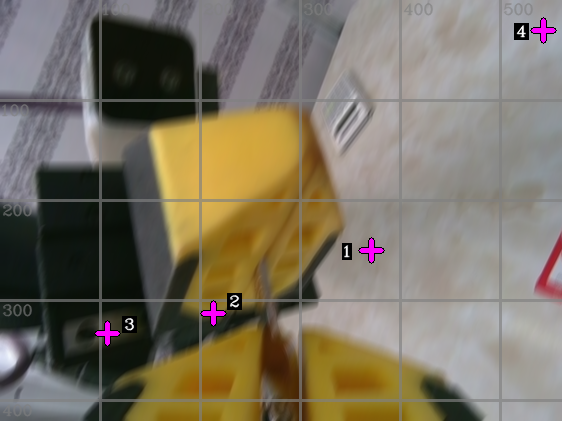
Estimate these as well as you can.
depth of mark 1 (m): 0.404
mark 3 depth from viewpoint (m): 0.117
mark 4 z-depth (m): 0.300
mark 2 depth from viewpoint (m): 0.103
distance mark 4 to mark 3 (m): 0.397
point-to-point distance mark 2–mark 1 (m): 0.326
